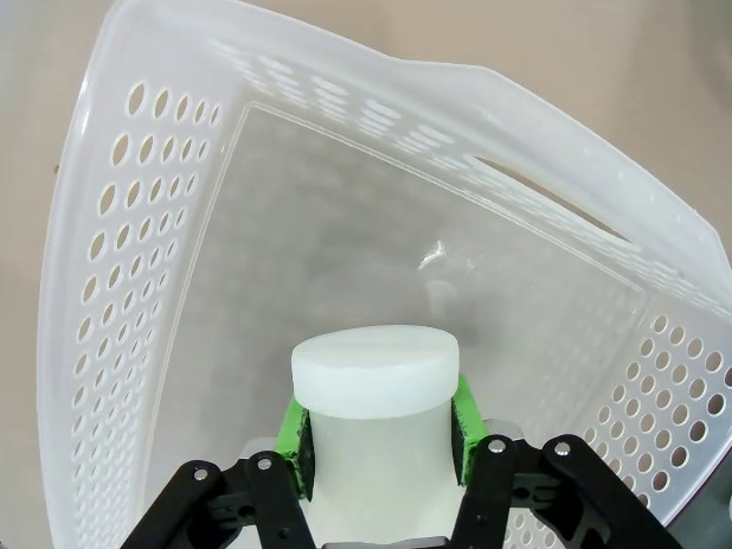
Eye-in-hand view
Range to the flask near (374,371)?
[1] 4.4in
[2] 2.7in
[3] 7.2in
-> 1
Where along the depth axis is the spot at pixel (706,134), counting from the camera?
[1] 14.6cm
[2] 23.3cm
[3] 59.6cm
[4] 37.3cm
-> 1
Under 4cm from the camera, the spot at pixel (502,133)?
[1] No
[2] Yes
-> 1
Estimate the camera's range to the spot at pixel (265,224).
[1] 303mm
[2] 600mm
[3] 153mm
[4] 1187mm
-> 3
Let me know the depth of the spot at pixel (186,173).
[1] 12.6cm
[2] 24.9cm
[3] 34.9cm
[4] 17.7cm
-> 1
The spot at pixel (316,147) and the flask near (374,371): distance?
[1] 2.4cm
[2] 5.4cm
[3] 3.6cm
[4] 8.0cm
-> 4
